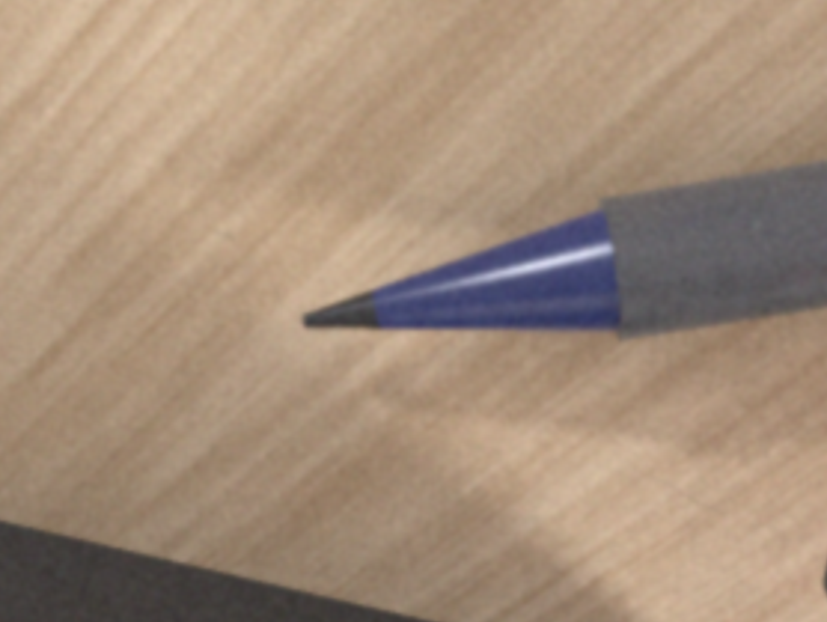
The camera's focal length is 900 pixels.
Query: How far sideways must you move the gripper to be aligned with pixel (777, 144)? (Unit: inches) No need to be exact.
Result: For pixel (777, 144): 2 in right.
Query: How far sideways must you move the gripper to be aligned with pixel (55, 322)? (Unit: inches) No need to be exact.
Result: For pixel (55, 322): 2 in left.
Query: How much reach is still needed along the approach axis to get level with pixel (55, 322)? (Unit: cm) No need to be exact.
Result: Looks like 4 cm.
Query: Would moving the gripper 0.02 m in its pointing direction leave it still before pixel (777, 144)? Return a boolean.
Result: True
